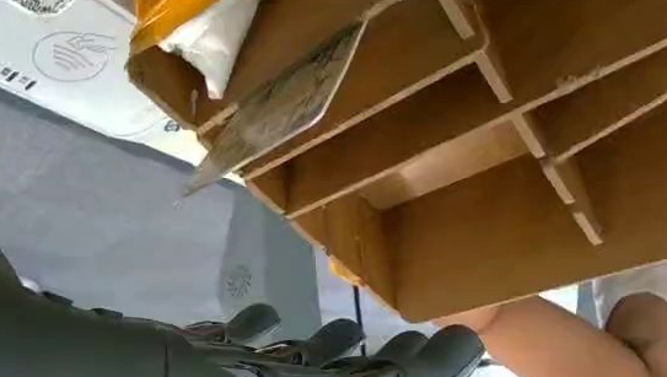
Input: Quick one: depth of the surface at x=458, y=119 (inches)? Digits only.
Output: 6.8
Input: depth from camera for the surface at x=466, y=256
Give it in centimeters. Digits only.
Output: 23.7
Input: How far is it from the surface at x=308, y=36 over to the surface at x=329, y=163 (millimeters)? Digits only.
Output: 58
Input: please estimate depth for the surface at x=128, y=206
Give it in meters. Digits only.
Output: 2.053
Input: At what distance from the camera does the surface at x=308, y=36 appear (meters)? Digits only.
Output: 0.162
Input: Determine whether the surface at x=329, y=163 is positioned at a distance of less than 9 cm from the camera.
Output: No
